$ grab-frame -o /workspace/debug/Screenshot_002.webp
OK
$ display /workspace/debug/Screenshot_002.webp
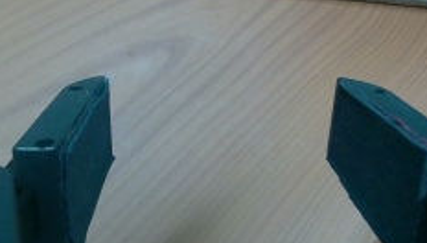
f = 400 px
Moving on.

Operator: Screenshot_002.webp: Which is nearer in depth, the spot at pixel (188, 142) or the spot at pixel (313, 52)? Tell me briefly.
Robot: The spot at pixel (188, 142) is closest.
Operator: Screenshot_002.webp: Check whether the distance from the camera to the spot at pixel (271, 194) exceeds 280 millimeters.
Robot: nope
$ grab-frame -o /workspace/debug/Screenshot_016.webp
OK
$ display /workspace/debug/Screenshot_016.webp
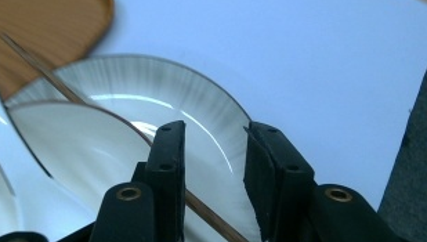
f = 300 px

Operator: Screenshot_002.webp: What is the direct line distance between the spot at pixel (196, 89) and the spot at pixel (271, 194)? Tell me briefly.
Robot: Just about 54 millimeters.
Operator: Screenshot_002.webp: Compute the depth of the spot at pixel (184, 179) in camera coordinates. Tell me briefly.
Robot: 157 millimeters or so.
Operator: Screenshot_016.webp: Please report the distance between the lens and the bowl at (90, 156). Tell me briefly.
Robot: Its depth is about 161 millimeters.
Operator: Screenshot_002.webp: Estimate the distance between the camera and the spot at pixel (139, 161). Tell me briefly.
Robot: Around 156 millimeters.
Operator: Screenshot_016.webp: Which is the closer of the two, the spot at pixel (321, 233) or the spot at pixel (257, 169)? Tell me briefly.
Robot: The spot at pixel (321, 233) is in front.
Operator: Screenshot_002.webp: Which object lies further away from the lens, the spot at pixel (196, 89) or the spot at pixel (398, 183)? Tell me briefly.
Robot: The spot at pixel (196, 89) is further.
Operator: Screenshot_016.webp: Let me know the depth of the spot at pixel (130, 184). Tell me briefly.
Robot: I'd say 71 millimeters.
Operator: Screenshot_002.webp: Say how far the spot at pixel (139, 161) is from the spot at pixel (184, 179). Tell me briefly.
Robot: About 19 millimeters, straight-line.
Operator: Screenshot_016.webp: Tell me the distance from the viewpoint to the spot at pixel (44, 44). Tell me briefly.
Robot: Somewhere near 224 millimeters.
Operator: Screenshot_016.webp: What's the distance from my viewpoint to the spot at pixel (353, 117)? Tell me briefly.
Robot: The depth is 236 millimeters.
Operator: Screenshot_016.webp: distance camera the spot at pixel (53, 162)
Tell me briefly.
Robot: About 156 millimeters from the camera.
